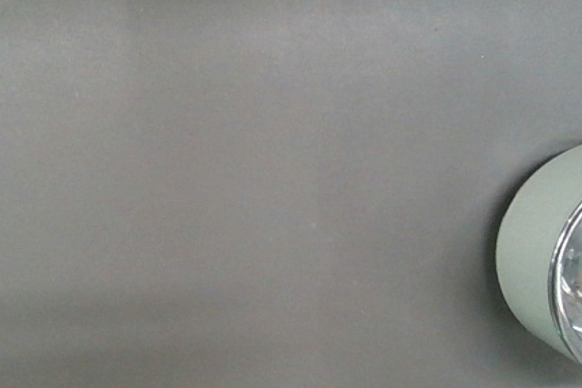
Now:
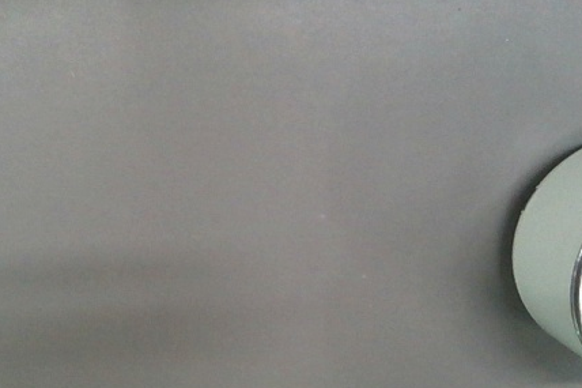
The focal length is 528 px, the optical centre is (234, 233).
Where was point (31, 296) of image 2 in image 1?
[37, 306]
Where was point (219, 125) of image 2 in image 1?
[214, 141]
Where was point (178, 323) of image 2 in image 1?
[178, 330]
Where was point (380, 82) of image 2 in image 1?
[364, 98]
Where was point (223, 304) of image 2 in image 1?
[221, 311]
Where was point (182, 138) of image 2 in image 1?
[180, 153]
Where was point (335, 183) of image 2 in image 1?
[324, 193]
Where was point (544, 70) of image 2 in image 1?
[518, 84]
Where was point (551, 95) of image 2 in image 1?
[526, 108]
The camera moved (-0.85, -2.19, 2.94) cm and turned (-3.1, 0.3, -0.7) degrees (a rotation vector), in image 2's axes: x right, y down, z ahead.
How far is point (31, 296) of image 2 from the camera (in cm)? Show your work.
In image 1: (37, 306)
Lens distortion: small
Without the rotation = (37, 306) rotated by (3.1, -0.3, 0.7) degrees = (34, 275)
Shift in y = 275 - 296 = -21 px
Pixels from centre = 275 - 233 = 42 px
Depth = (focal length * move down - pixels from centre * move ahead) / shift = (528 * (-2.19) - 42 * 2.94) / (-21) = (-1156.32 - 123.48) / (-21) = -1279.8 / (-21) = 60.9 cm
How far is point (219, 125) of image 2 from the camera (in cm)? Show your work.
In image 1: (214, 141)
Lens distortion: small
Without the rotation = (214, 141) rotated by (3.1, -0.3, 0.7) degrees = (212, 111)
Shift in y = 111 - 125 = -14 px
Pixels from centre = 111 - 233 = -122 px
Depth = (focal length * move down - pixels from centre * move ahead) / shift = (528 * (-2.19) - (-122) * 2.94) / (-14) = (-1156.32 - (-358.68)) / (-14) = -797.64 / (-14) = 57.0 cm
